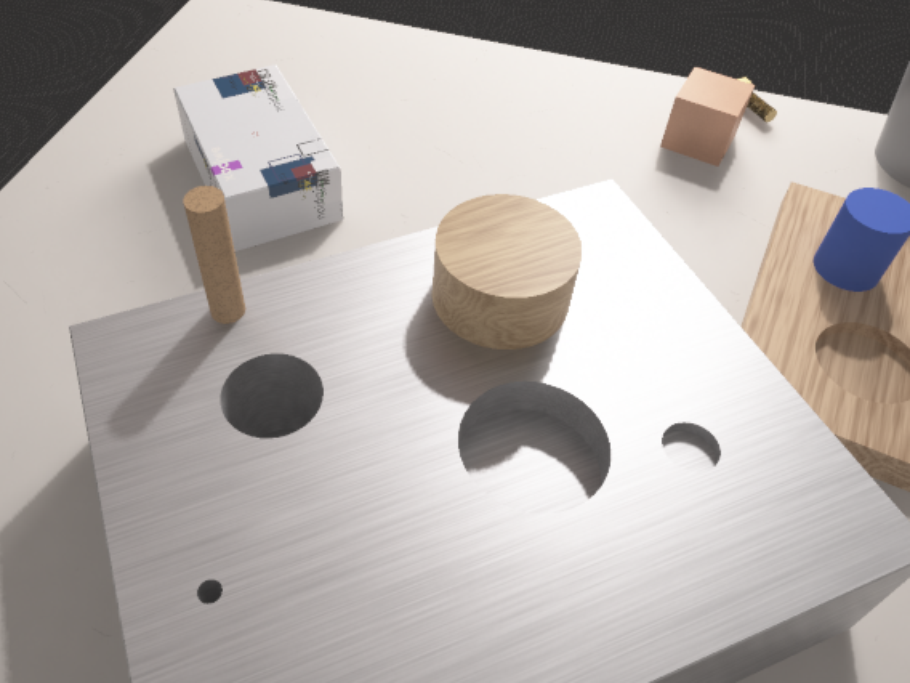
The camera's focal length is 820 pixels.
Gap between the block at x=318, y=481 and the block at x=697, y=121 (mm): 107 mm
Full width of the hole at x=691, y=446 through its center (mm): 17 mm
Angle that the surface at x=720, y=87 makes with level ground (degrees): 0 degrees
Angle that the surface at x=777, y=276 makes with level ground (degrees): 0 degrees
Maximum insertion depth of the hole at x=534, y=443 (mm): 16 mm
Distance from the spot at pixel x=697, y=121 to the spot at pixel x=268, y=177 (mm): 214 mm
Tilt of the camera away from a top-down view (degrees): 39 degrees
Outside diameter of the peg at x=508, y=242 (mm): 47 mm
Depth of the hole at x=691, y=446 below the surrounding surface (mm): 5 mm
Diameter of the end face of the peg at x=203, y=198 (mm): 12 mm
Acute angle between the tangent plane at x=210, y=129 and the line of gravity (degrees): 90 degrees
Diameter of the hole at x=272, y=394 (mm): 32 mm
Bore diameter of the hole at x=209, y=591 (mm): 7 mm
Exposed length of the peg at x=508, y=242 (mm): 25 mm
